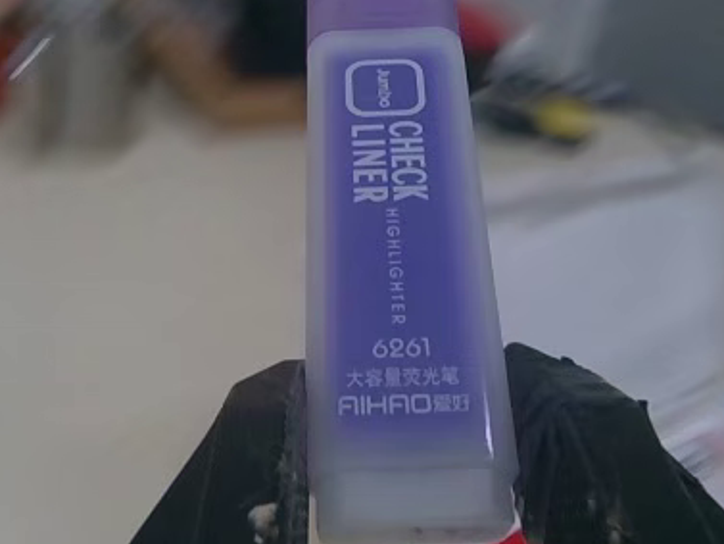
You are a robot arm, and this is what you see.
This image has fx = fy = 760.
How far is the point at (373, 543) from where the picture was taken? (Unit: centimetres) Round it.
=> Around 9cm
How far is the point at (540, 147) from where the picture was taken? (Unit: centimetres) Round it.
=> Around 59cm
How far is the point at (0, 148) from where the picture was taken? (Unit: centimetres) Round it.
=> Around 44cm
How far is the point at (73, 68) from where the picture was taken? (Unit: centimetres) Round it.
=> Around 41cm
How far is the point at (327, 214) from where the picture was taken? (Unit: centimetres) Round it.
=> Around 10cm
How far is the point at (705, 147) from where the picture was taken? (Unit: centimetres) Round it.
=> Around 69cm
